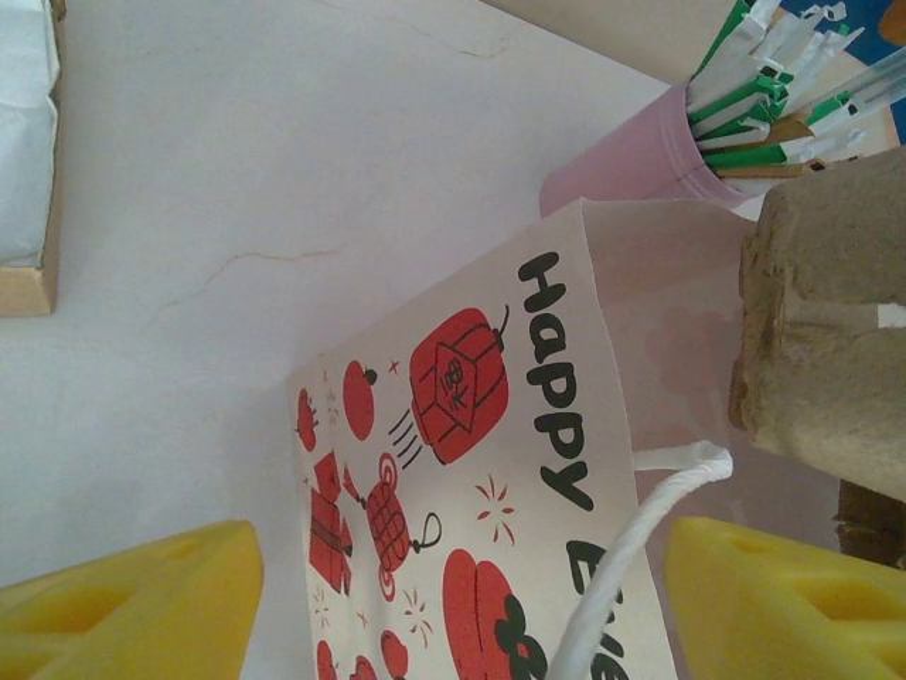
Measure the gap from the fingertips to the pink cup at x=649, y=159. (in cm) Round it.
~38 cm.
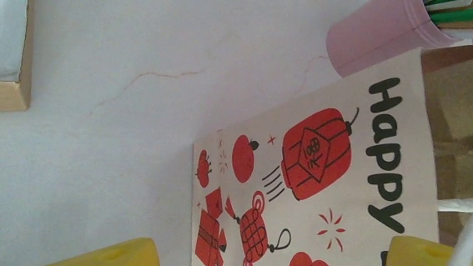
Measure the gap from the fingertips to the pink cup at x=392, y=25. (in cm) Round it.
~37 cm.
